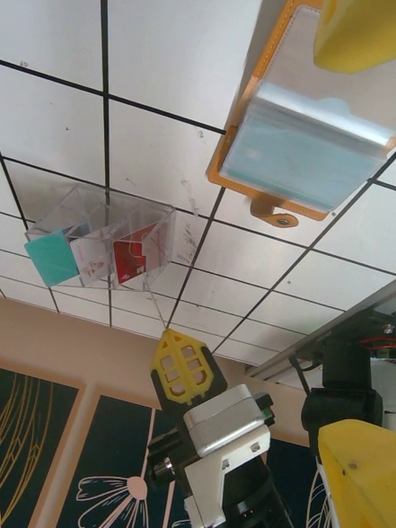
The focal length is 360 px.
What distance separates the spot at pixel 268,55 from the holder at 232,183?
10.8 cm
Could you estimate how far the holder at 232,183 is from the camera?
28.1 cm
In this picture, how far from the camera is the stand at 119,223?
32.2 cm
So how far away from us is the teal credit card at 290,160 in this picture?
23.8 cm
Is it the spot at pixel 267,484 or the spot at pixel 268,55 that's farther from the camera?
The spot at pixel 267,484
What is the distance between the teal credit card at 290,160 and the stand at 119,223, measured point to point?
16.1 cm
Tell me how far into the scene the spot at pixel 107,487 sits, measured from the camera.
62.7 cm
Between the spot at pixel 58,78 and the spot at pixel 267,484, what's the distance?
32.1 cm
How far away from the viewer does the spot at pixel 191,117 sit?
24.1 cm
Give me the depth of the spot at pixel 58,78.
23.7 cm
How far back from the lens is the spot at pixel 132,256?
35.4 cm
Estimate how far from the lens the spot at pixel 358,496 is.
7.0 cm
